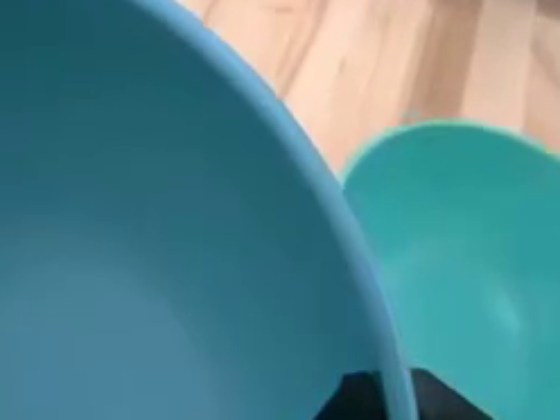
1. Is the surface at (134, 258) less than 10 in away from where the picture was taken?
yes
2. What is the Euclidean distance between the surface at (195, 360) and the surface at (73, 215) in inches? Number only.
1.4
3. Guess how far the surface at (154, 315) is from the lens. (Unit: inches) Number only.
5.5
4. How much distance separates the camera from the surface at (283, 1) in inches? Number only.
21.2
5. Depth of the surface at (73, 215) from the viewer in inches? Number only.
5.5
